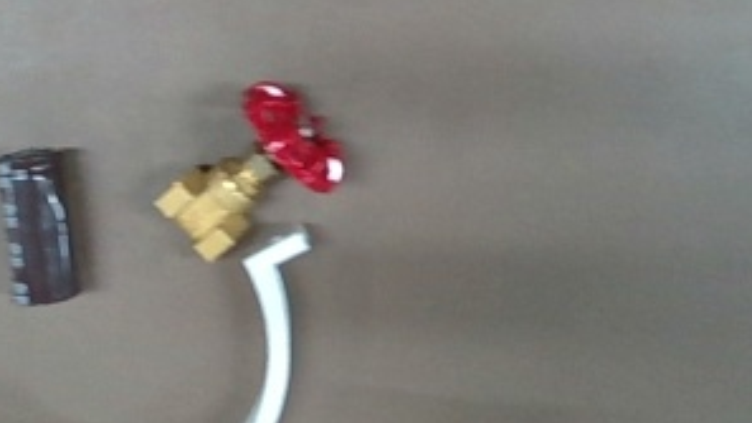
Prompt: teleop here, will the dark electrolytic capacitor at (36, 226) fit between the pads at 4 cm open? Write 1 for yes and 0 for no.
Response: 1

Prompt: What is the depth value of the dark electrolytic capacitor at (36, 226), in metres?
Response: Looks like 0.399 m.

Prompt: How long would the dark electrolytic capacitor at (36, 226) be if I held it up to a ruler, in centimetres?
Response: It's about 6.3 cm long.

